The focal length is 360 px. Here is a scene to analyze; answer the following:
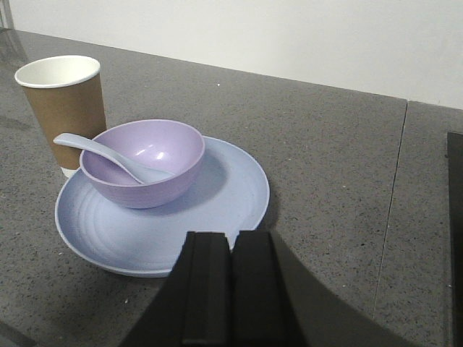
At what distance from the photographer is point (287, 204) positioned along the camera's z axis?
40.6 centimetres

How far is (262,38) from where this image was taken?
2.273 ft

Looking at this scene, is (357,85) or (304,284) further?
(357,85)

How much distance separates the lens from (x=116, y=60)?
0.79 metres

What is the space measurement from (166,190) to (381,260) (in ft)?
0.71

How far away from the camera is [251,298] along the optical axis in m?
0.09

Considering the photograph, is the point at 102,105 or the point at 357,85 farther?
the point at 357,85

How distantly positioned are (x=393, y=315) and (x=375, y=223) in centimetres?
10.8

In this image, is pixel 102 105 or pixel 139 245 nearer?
pixel 139 245

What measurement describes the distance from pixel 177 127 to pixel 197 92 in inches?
9.15

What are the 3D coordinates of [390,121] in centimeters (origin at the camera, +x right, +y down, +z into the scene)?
(25.0, -6.3, 56.7)

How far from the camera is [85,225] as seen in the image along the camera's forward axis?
36.6 cm

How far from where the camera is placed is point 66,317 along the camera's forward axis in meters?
0.30

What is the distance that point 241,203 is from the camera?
0.40 meters

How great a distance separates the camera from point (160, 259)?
0.33 meters

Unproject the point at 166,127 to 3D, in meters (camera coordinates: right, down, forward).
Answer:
(-0.080, -0.042, 0.441)

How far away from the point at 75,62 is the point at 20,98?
271mm
